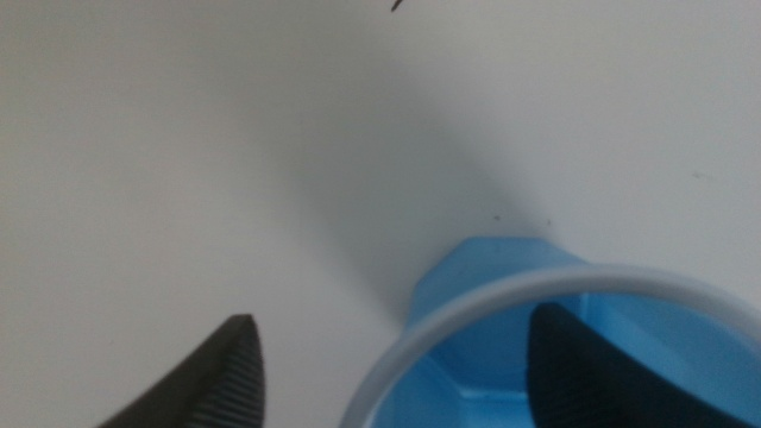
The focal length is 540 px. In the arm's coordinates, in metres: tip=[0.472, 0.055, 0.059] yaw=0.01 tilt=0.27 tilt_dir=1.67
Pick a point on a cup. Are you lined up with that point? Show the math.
Cup: at (498, 302)
Spot straight below the gripper: (397, 306)
Offset right in the image ~ 0.029 m
Offset up in the image ~ 0.003 m
Image right, in the arm's axes = (cos(yaw), sin(yaw)) = (cos(0.01), sin(0.01)) = (1.000, 0.010)
Image up, in the arm's axes = (-sin(yaw), cos(yaw)) = (-0.010, 1.000)
Move = offset right * image right + offset up * image up = 0.029 * (1.000, 0.010) + 0.003 * (-0.010, 1.000) = (0.029, 0.003) m
Target = tip + move = (0.472, 0.055) + (0.029, 0.003) = (0.501, 0.058) m
Distance to move = sqrt(0.029**2 + 0.003**2) = 0.029 m
Lined up (within 0.02 m)? 0.029 >= 0.02, so no
